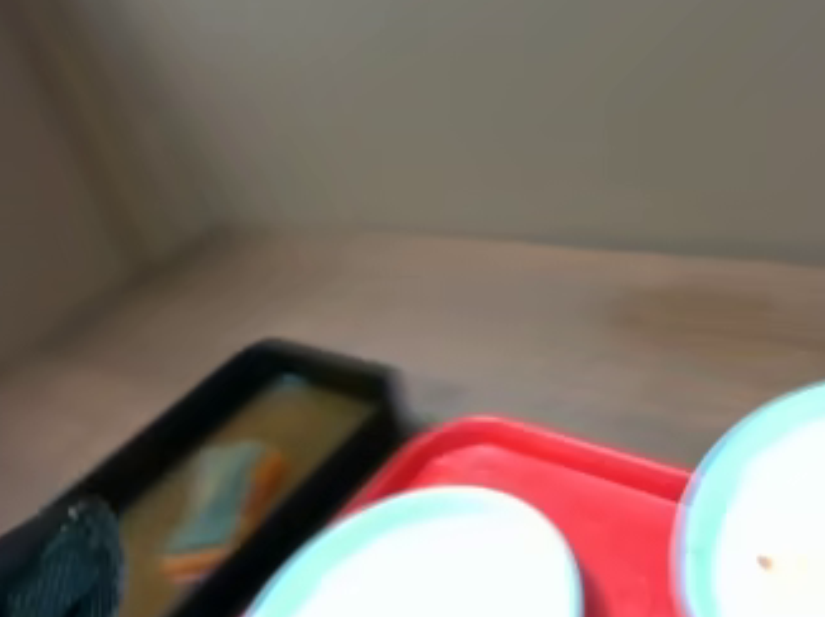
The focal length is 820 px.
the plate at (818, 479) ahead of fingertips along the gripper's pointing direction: 254mm
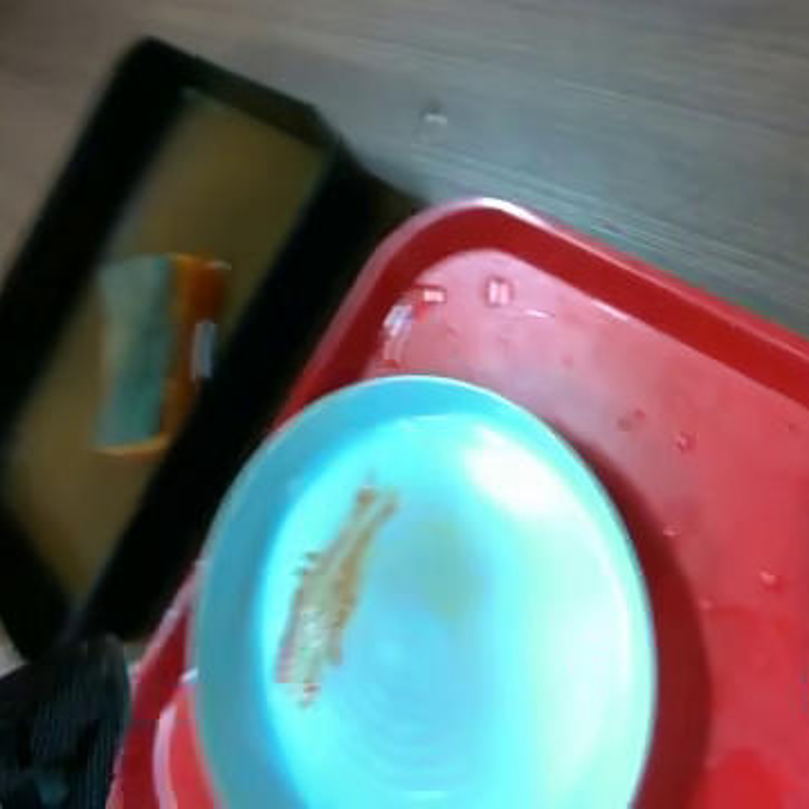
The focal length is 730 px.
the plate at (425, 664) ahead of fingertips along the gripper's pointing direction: 120mm
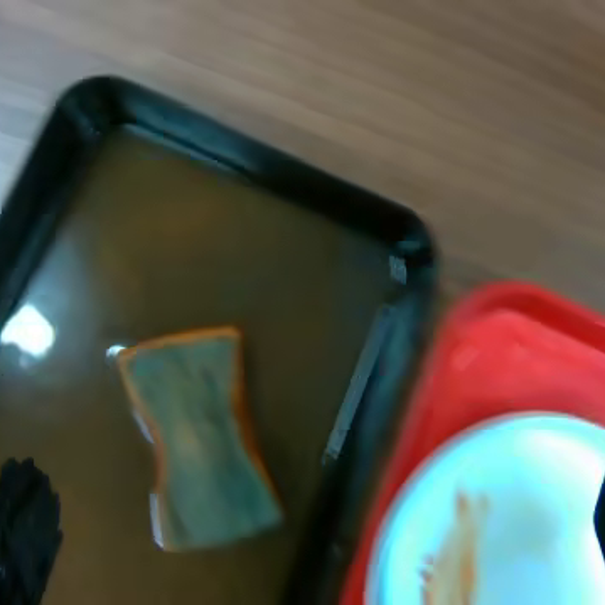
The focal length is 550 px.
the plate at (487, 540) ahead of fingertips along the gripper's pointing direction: 136mm
